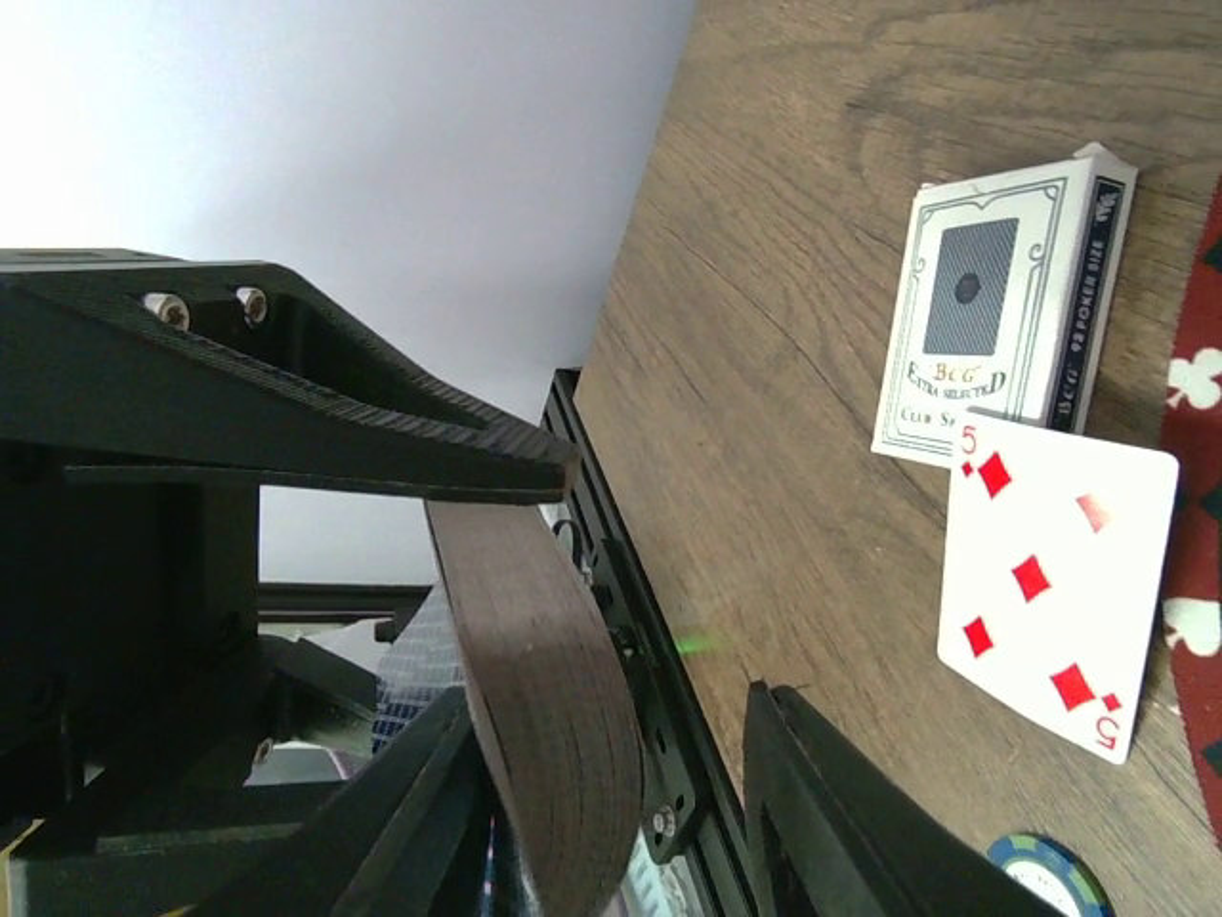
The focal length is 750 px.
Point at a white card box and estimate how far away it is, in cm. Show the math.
Position in the image: (1012, 253)
Edges: (901, 284), (1104, 320)
Size in pixels = √((1104 - 901)² + (320 - 284)²) = 206 px
Actual size ≈ 6.4 cm
Distance from the camera = focal length · actual size / size in pixels = 750 · 6.4 / 206 = 23.3 cm
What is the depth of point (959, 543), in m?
0.23
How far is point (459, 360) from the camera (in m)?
0.65
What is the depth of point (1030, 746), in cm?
21.7
